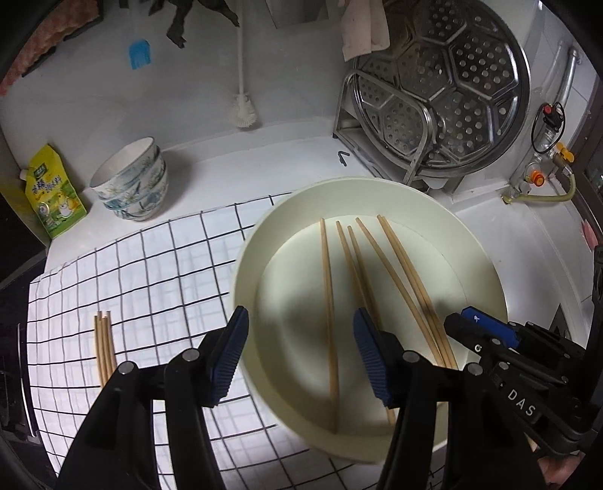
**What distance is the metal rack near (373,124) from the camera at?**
The metal rack near (373,124) sits about 33.8 cm away.

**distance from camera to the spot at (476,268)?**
Roughly 22.9 cm.

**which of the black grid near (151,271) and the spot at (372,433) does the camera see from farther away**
The black grid near (151,271) is further away.

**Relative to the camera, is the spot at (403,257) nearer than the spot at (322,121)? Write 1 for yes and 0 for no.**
1

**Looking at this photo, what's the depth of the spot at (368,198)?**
About 27.6 cm.

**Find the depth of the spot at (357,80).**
The spot at (357,80) sits about 32.1 cm away.

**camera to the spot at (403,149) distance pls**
I'd say 30.3 cm.

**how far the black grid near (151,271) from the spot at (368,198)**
Roughly 29.7 cm.

